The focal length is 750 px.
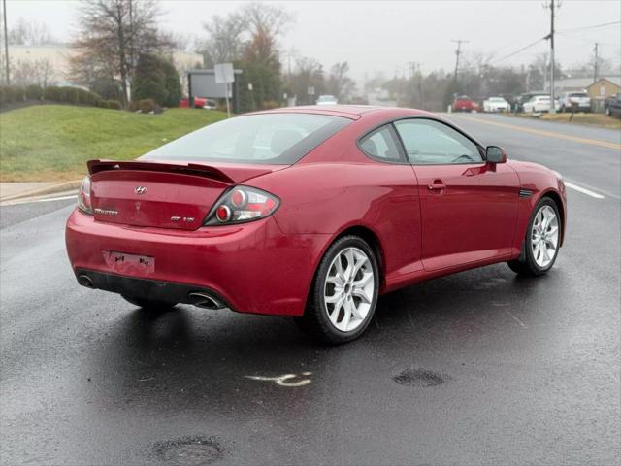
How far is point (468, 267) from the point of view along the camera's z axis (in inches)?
231

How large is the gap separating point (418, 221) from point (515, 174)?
149 cm

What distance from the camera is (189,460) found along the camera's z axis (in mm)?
3266

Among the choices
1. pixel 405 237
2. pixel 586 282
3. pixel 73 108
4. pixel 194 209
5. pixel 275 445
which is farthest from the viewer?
pixel 73 108

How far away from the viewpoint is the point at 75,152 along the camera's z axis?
67.6 feet

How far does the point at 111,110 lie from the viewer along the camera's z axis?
3612 centimetres

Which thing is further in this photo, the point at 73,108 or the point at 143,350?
the point at 73,108

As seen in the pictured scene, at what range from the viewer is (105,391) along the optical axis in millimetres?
4098

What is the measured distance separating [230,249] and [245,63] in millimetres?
70329

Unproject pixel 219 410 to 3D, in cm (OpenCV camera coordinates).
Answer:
(-46, 90, 382)

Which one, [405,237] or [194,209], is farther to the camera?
[405,237]

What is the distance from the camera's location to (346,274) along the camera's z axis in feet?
16.0

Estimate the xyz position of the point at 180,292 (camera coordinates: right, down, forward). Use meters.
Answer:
(-0.75, 0.35, 4.37)

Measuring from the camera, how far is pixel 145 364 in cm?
453

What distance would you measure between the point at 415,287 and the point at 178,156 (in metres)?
2.55

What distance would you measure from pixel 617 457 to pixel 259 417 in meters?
1.66

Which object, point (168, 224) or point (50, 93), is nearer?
point (168, 224)

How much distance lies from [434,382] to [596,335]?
153cm

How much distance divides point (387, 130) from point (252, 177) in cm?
138

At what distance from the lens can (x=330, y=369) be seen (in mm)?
4430

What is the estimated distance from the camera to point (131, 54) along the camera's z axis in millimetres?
46188

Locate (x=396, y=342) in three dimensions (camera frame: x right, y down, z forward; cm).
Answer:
(57, 72, 496)

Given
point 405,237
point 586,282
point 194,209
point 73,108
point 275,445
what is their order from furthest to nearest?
1. point 73,108
2. point 586,282
3. point 405,237
4. point 194,209
5. point 275,445
